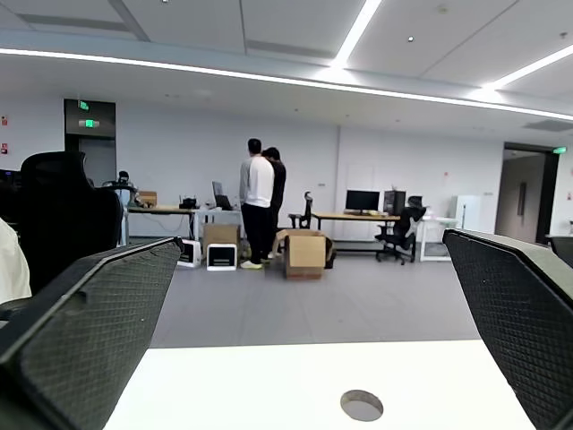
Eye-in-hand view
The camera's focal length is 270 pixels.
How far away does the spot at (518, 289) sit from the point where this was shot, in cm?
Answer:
Around 6.5 cm
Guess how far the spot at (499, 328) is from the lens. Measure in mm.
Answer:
Around 72 mm
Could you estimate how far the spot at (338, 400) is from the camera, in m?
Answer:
Around 0.355 m
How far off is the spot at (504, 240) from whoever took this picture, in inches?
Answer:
Around 2.9 in
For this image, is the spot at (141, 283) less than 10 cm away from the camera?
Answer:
Yes
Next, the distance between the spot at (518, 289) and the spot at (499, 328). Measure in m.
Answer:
Around 0.014 m
